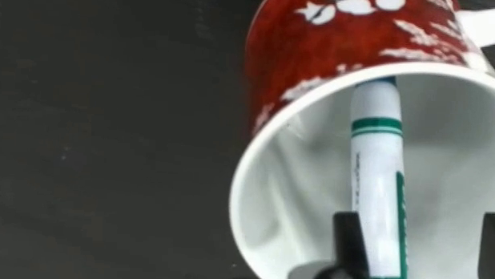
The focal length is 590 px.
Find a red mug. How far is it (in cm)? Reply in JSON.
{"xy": [360, 21], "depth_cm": 17.3}
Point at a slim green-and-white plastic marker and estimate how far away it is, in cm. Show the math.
Pixel: (378, 165)
Edges: (352, 199), (404, 197)
Apparent size = sqrt((404 - 352)^2 + (199 - 197)^2) = 52 px
Real size: about 1.7 cm
Depth = focal length * real size / apparent size = 590 * 1.7 / 52 = 19.3 cm
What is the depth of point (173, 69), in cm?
24.0
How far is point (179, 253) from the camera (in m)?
0.305
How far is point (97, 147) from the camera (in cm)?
26.1
